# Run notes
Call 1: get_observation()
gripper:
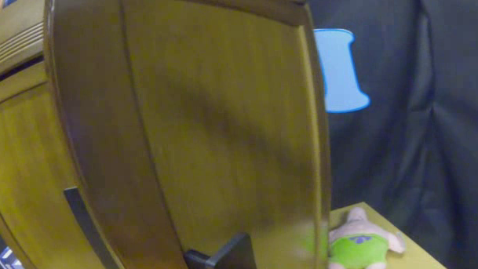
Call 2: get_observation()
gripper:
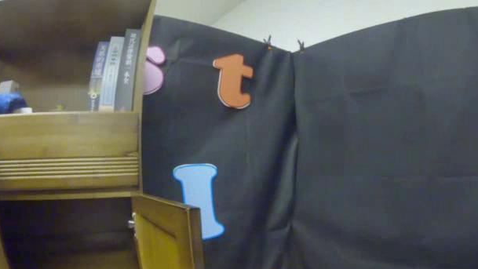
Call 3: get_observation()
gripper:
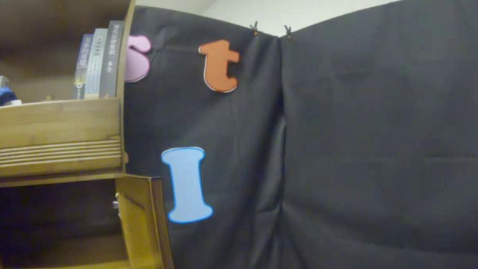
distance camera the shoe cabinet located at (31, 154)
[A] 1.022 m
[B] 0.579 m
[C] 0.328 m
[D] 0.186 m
C
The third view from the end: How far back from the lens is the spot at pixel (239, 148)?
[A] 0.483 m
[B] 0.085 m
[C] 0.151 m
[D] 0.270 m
C
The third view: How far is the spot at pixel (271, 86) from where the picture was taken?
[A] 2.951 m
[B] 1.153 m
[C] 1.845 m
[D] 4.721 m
B
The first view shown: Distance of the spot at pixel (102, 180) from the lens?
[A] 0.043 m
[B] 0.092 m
B
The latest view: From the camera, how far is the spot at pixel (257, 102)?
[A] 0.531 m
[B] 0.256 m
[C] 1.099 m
C
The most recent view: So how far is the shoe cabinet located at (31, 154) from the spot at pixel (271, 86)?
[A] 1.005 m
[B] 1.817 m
A
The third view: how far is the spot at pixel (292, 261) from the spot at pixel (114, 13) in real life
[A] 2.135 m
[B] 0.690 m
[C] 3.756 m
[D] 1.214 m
D
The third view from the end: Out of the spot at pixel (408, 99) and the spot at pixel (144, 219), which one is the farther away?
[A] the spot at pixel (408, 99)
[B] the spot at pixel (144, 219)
A
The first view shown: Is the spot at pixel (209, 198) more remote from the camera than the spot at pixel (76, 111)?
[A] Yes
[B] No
A
